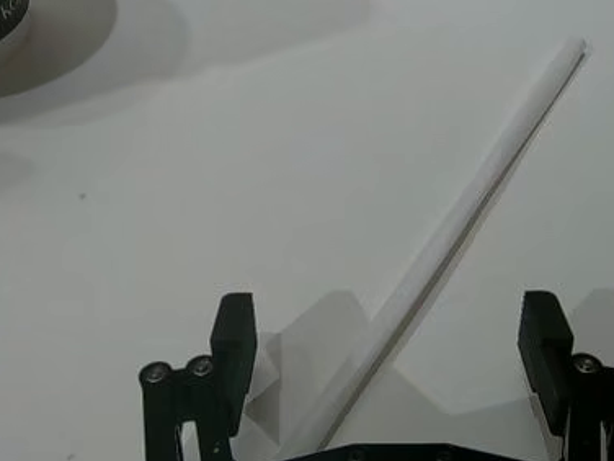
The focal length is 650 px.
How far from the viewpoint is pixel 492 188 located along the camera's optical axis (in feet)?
0.744

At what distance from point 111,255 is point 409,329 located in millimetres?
96

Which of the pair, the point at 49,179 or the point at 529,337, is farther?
the point at 49,179

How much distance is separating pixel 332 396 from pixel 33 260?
0.341 feet

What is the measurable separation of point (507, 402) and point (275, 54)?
0.168 meters

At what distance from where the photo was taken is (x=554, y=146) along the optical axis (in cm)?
24.1

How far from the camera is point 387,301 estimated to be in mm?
199

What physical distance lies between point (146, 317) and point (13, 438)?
0.045 meters

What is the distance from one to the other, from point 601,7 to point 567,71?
0.056 metres

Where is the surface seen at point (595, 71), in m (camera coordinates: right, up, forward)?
(0.125, 0.069, 0.267)

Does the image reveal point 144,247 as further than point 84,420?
Yes

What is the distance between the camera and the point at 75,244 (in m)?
0.213

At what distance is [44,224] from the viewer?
0.218m

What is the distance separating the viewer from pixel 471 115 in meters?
0.250

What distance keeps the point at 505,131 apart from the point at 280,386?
13.2cm

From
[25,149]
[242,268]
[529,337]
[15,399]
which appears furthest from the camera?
[25,149]

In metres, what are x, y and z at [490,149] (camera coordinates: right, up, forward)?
(0.069, 0.031, 0.238)

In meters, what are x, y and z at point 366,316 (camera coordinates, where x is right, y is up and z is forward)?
(0.018, -0.026, 0.197)

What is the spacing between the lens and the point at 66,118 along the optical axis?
24.8cm

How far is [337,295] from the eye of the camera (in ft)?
0.661

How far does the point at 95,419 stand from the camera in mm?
179

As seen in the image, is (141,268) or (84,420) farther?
(141,268)

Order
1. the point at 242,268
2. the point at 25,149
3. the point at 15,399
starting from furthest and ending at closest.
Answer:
the point at 25,149 → the point at 242,268 → the point at 15,399
